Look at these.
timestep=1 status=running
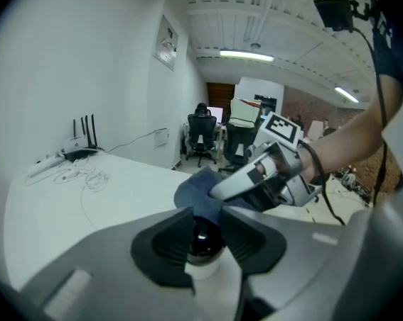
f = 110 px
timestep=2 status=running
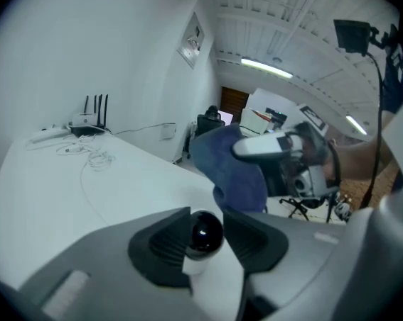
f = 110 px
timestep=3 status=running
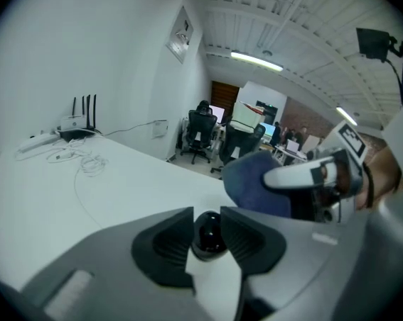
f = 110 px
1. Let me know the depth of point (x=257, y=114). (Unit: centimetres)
101 centimetres from the camera.
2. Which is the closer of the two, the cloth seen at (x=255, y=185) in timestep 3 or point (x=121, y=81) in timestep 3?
The cloth seen at (x=255, y=185) in timestep 3, by the look of it.
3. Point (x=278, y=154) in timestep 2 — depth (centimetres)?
It's roughly 12 centimetres from the lens.
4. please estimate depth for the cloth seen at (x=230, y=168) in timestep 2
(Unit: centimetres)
The cloth seen at (x=230, y=168) in timestep 2 sits about 13 centimetres away.
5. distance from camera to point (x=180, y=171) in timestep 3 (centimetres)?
Estimated at 40 centimetres.
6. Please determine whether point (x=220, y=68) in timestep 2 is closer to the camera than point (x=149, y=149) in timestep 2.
No.
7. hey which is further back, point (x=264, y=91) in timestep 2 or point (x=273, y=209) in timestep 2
Point (x=264, y=91) in timestep 2 is the farther one.
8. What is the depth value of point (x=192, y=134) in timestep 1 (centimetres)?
Close to 194 centimetres.
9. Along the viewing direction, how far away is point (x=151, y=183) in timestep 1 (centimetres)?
It's roughly 34 centimetres from the lens.
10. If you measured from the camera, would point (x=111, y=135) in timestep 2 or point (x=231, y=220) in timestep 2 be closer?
Closer: point (x=231, y=220) in timestep 2
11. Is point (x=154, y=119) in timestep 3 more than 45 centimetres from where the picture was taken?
Yes.
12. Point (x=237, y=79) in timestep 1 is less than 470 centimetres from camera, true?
Yes.
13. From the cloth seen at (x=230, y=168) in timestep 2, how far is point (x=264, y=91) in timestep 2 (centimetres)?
roughly 440 centimetres
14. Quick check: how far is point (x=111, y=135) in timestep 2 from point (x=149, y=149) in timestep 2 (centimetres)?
Approximately 57 centimetres.
